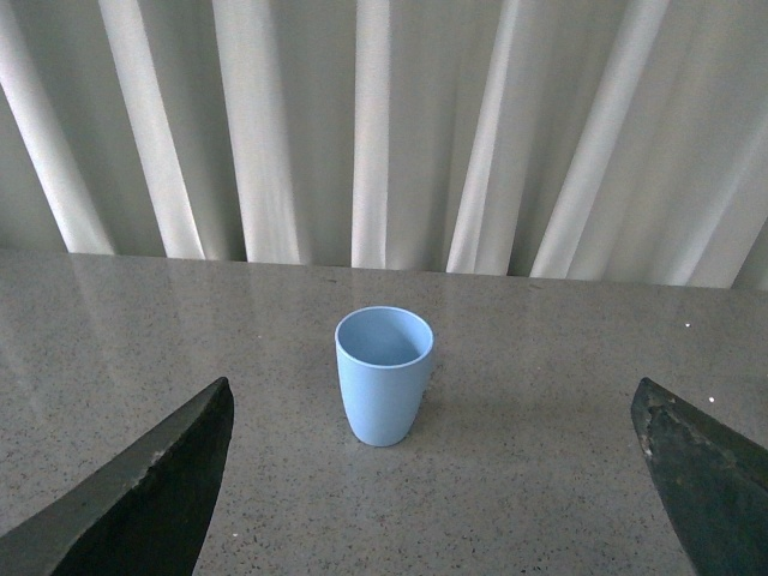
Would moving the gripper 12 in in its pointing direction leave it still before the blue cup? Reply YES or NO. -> NO
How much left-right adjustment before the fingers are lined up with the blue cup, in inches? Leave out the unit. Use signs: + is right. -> -0.3
